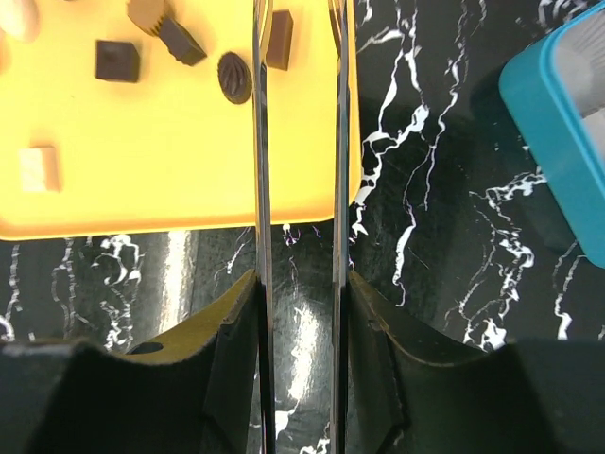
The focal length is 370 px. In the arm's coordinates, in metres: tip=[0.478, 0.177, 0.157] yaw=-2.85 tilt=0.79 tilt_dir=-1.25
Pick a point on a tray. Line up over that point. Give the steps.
Tray: at (156, 151)
Going straight down, the gripper lands at: (310, 241)
Gap right in the image ≈ -0.118 m
Gap up in the image ≈ 0.071 m
Image right, in the arm's axes = (cos(yaw), sin(yaw)) = (cos(-2.85), sin(-2.85)) = (-0.958, -0.287)
Image up, in the arm's axes = (-sin(yaw), cos(yaw)) = (0.287, -0.958)
Move = gap right · image right + gap up · image up = -0.118 · (-0.958, -0.287) + 0.071 · (0.287, -0.958) = (0.133, -0.034) m
New position = tip + move = (0.478, 0.177) + (0.133, -0.034) = (0.611, 0.143) m
Length of the move = √(0.133² + (-0.034)²) = 0.137 m
Lined up to begin with (within 0.02 m)? 0.137 ≥ 0.02, so no
